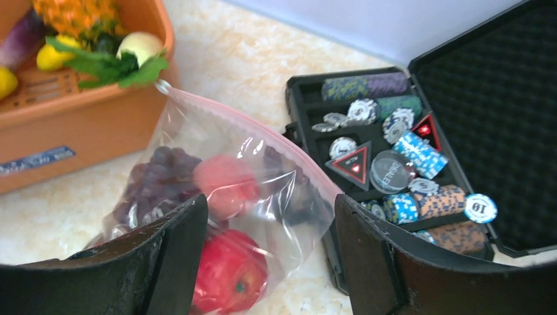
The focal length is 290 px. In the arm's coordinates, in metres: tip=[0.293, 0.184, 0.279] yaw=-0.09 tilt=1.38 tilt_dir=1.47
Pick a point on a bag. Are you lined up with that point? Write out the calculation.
Bag: at (246, 265)
Spot straight below the gripper: (261, 270)
Offset right in the image: about -0.015 m
Offset up in the image: about -0.015 m
Image right, in the arm's axes = (cos(yaw), sin(yaw)) = (cos(-0.09), sin(-0.09)) = (0.996, -0.090)
Image up, in the arm's axes = (-sin(yaw), cos(yaw)) = (0.090, 0.996)
Move = offset right * image right + offset up * image up = -0.015 * (0.996, -0.090) + (-0.015) * (0.090, 0.996) = (-0.016, -0.014) m
Target = tip + move = (0.293, 0.184) + (-0.016, -0.014) = (0.277, 0.170) m
Distance to move = sqrt((-0.016)^2 + (-0.014)^2) = 0.021 m
Lined up (within 0.02 m)? 0.021 >= 0.02, so no
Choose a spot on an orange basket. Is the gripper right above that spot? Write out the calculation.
Orange basket: at (70, 128)
Spot straight below the gripper: (261, 270)
Offset right in the image: about -0.223 m
Offset up in the image: about 0.133 m
Image right, in the arm's axes = (cos(yaw), sin(yaw)) = (cos(-0.09), sin(-0.09)) = (0.996, -0.090)
Image up, in the arm's axes = (-sin(yaw), cos(yaw)) = (0.090, 0.996)
Move = offset right * image right + offset up * image up = -0.223 * (0.996, -0.090) + 0.133 * (0.090, 0.996) = (-0.210, 0.153) m
Target = tip + move = (0.293, 0.184) + (-0.210, 0.153) = (0.083, 0.337) m
Distance to move = sqrt((-0.210)^2 + 0.153^2) = 0.260 m
Lined up (within 0.02 m)? 0.260 >= 0.02, so no
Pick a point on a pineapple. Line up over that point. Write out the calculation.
Pineapple: at (82, 19)
Spot straight below the gripper: (261, 270)
Offset right in the image: about -0.238 m
Offset up in the image: about 0.276 m
Image right, in the arm's axes = (cos(yaw), sin(yaw)) = (cos(-0.09), sin(-0.09)) = (0.996, -0.090)
Image up, in the arm's axes = (-sin(yaw), cos(yaw)) = (0.090, 0.996)
Move = offset right * image right + offset up * image up = -0.238 * (0.996, -0.090) + 0.276 * (0.090, 0.996) = (-0.212, 0.296) m
Target = tip + move = (0.293, 0.184) + (-0.212, 0.296) = (0.081, 0.480) m
Distance to move = sqrt((-0.212)^2 + 0.296^2) = 0.364 m
Lined up to begin with (within 0.02 m)? 0.364 >= 0.02, so no
